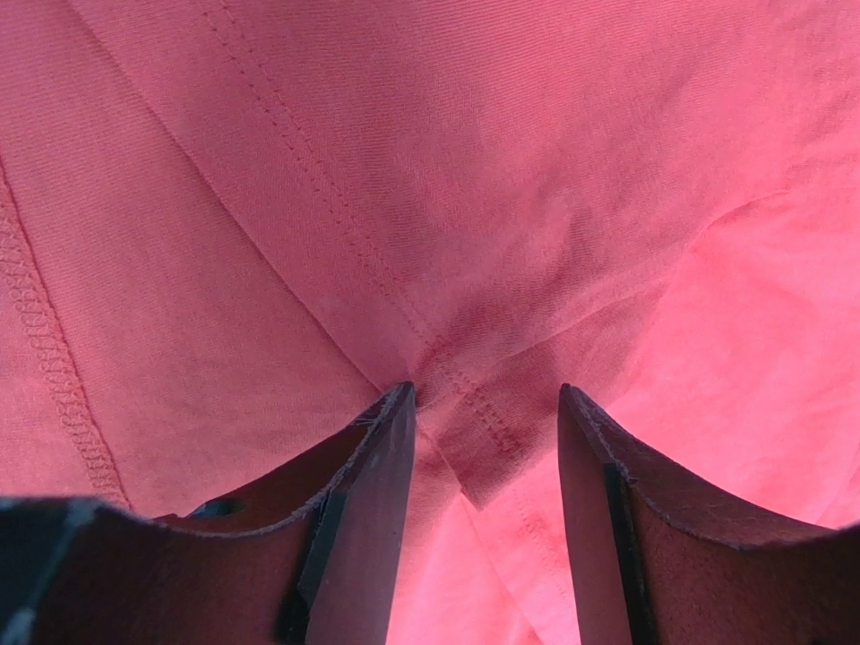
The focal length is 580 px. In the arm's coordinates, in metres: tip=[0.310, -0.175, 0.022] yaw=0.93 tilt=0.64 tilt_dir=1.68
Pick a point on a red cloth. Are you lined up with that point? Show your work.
Red cloth: pixel (274, 207)
Where the gripper would land if lowered straight down: (473, 391)
Gap right in the picture: about -0.042 m
Gap up in the picture: about 0.052 m
Picture right, in the arm's axes = (cos(yaw), sin(yaw)) = (cos(0.93), sin(0.93)) = (0.598, 0.802)
Picture up, in the arm's axes = (-sin(yaw), cos(yaw)) = (-0.802, 0.598)
Move = gap right * picture right + gap up * picture up = -0.042 * (0.598, 0.802) + 0.052 * (-0.802, 0.598) = (-0.067, -0.003) m
Goal = tip + move = (0.310, -0.175) + (-0.067, -0.003) = (0.243, -0.178) m
Distance to move = sqrt((-0.067)^2 + (-0.003)^2) = 0.067 m
Lined up (within 0.02 m)? 0.067 >= 0.02, so no
